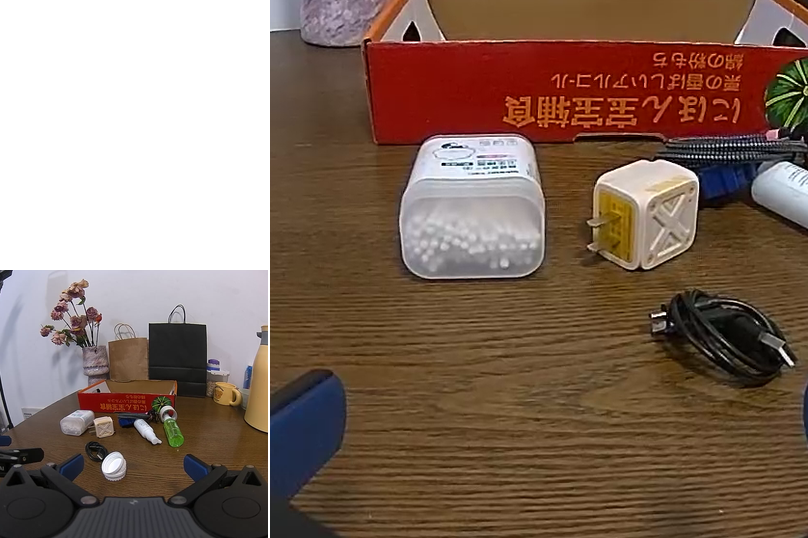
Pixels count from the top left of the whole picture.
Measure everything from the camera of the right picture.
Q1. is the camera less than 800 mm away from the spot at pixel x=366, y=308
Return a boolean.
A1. true

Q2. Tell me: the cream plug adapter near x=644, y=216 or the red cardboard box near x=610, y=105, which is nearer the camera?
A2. the cream plug adapter

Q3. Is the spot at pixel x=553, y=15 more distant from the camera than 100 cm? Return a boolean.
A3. false

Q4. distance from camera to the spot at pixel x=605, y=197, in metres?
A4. approximately 0.331 m

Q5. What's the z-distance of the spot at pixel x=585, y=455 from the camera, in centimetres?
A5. approximately 24.3 cm

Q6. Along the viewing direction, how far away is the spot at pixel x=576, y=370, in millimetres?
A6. approximately 280 mm

